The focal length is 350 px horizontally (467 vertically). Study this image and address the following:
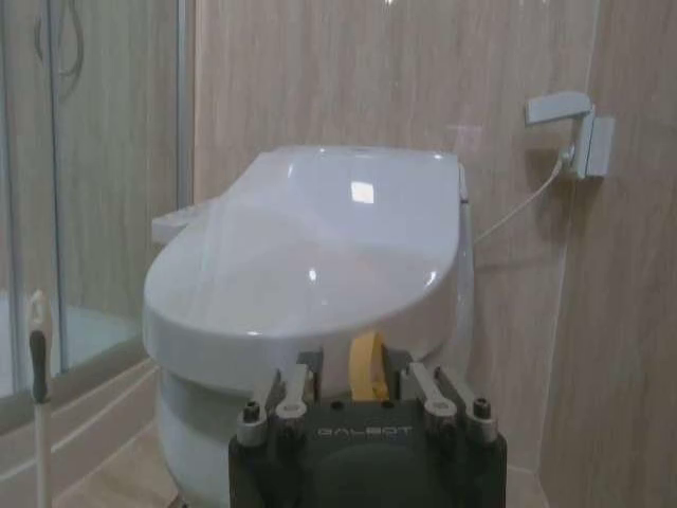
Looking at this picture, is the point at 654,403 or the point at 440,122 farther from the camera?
the point at 440,122

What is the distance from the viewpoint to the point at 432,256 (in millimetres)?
347

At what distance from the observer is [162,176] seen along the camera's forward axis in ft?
3.316

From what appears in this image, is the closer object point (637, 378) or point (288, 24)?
point (637, 378)

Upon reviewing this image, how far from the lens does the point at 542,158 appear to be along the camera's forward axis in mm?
829

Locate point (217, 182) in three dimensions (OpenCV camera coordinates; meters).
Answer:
(-0.375, -0.174, 1.027)

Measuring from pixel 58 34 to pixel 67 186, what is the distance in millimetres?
232

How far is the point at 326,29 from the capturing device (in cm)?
93.1

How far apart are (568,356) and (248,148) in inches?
35.94

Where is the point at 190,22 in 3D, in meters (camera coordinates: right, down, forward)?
(-0.454, -0.535, 1.020)

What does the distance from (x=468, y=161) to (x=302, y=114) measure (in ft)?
1.508

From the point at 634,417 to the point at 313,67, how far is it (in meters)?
0.894

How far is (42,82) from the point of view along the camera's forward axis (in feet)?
2.190

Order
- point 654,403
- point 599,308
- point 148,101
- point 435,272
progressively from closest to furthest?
point 435,272 → point 654,403 → point 599,308 → point 148,101

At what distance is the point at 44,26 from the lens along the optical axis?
26.00 inches

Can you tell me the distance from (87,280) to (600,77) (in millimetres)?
1242

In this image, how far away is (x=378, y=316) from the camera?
25.7 centimetres

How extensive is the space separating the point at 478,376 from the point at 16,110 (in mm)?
1083

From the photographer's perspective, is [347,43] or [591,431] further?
[347,43]

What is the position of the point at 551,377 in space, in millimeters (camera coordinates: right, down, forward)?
(506, 213, 817)

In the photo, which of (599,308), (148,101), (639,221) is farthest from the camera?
(148,101)

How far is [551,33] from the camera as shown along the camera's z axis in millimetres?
805

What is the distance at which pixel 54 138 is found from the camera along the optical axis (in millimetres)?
704
